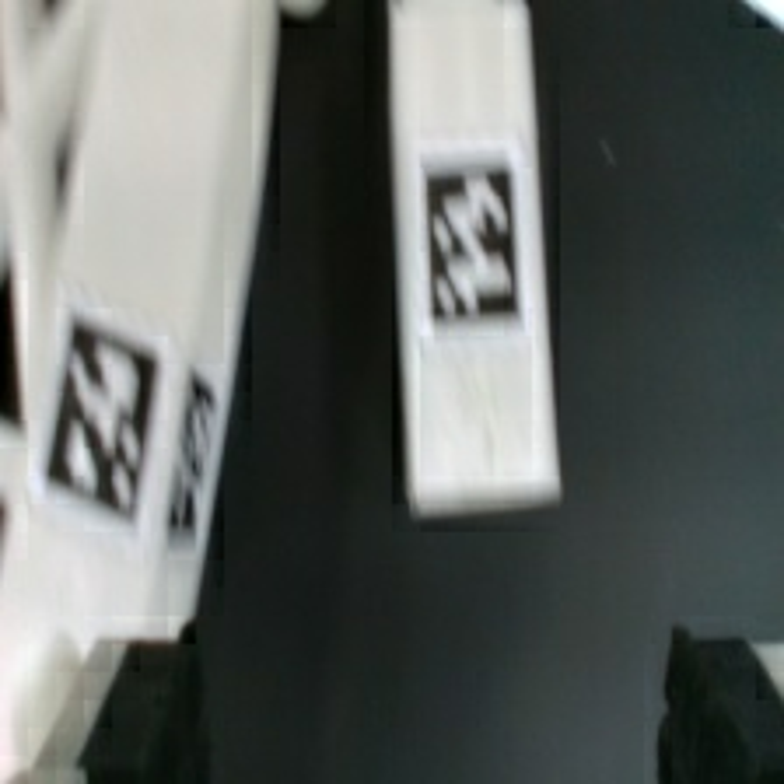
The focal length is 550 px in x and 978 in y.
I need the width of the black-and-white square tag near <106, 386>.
1.9 cm

